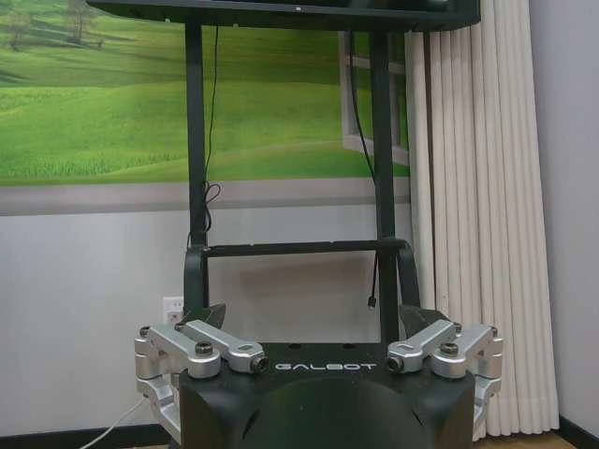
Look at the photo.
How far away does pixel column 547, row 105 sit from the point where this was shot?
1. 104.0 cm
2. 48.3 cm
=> 1
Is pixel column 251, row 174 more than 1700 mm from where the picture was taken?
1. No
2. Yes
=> 1
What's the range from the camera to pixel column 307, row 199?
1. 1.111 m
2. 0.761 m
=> 1
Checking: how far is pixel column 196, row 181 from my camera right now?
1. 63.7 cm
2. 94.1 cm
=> 2
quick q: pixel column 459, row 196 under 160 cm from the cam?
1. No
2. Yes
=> 2
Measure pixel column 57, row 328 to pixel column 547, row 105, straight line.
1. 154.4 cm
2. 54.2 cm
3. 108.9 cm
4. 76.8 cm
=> 1
